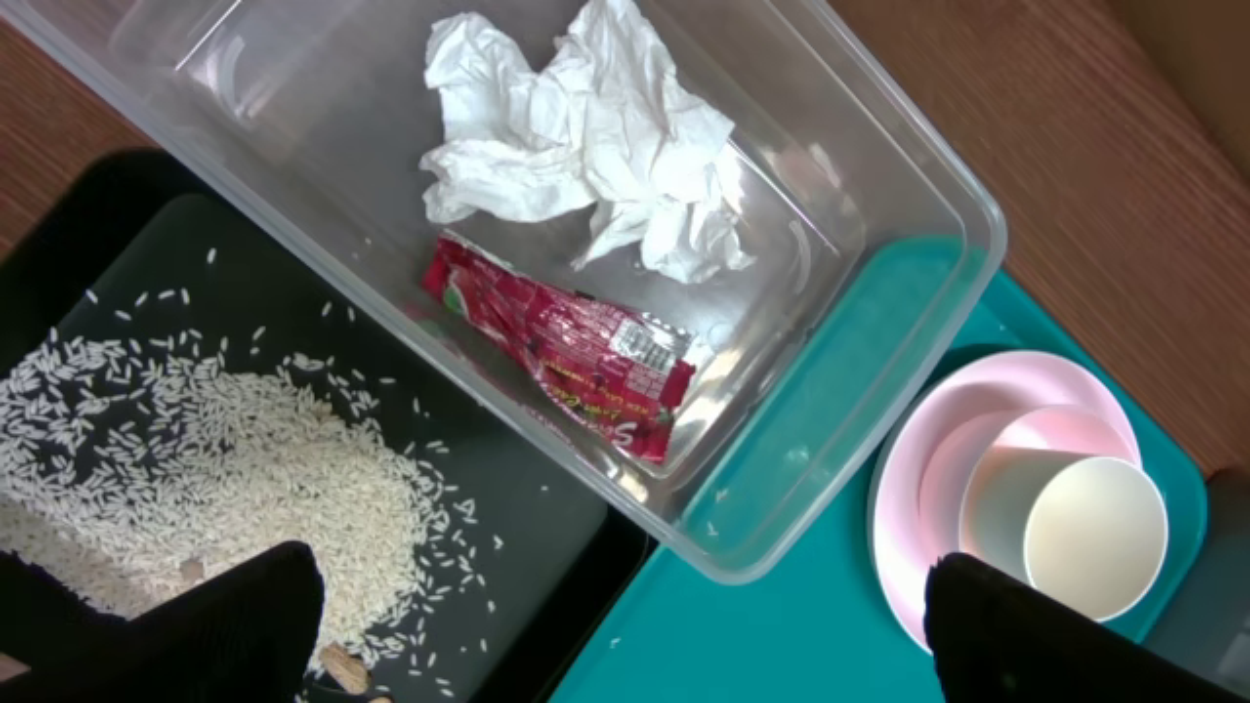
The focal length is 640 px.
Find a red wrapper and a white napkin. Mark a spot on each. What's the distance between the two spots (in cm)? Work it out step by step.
Red wrapper: pixel (600, 354), depth ≈ 30.5 cm
White napkin: pixel (575, 135), depth ≈ 26.2 cm
Offset across the image ≈ 9.1 cm
Depth offset = 30.5 - 26.2 = 4.3 cm
Total distance = sqrt(offset across the image^2 + depth offset^2) = sqrt(9.1^2 + 4.3^2) = 10.1 cm
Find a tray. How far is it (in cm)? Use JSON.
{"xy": [791, 637], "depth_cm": 35.5}
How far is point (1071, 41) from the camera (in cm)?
38.0
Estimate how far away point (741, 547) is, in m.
0.252
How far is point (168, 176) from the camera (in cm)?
26.7
